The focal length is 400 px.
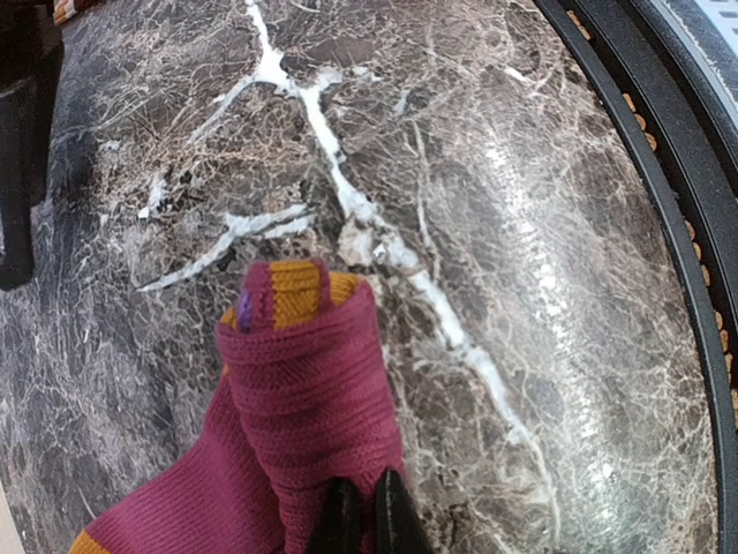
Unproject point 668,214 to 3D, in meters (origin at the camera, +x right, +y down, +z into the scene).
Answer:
(0.101, -0.021, 0.101)

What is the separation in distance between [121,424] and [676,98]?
24.5 centimetres

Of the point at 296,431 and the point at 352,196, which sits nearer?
the point at 296,431

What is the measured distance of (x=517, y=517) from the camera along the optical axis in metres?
0.10

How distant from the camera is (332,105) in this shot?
13.1 centimetres

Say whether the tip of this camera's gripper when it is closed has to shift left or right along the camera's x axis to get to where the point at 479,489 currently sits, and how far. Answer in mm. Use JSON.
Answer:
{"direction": "right", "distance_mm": 32}

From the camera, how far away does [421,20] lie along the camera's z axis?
5.15 inches

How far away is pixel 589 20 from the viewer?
0.12m

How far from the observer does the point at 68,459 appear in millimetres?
129

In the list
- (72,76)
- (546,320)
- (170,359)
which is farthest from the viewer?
(72,76)

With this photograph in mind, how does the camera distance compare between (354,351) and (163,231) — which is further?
(163,231)

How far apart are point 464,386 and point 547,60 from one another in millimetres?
117

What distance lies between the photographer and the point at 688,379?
0.299 feet

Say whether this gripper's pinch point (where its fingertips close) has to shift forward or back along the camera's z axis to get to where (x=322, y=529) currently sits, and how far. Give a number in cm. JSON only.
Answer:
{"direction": "back", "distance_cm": 2.7}

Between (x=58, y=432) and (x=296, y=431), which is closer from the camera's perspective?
(x=296, y=431)

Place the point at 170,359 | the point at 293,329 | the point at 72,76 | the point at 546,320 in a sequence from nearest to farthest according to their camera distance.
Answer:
1. the point at 293,329
2. the point at 546,320
3. the point at 170,359
4. the point at 72,76

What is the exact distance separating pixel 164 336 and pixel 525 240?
0.12m

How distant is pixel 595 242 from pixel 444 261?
0.157 feet

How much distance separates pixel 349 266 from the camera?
119 millimetres

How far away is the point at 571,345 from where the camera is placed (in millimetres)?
102

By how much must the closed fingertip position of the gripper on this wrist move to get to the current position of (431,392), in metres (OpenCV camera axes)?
(0.018, -0.022, 0.015)

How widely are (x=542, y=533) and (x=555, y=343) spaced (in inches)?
2.31

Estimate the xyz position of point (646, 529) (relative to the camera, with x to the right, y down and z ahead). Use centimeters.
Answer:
(9.1, 8.0, 8.5)

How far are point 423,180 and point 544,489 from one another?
101 mm

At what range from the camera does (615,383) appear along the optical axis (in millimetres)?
97

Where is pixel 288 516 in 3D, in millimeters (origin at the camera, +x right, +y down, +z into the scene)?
(-18, 61, 88)

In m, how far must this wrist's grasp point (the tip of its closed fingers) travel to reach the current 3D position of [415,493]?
0.02
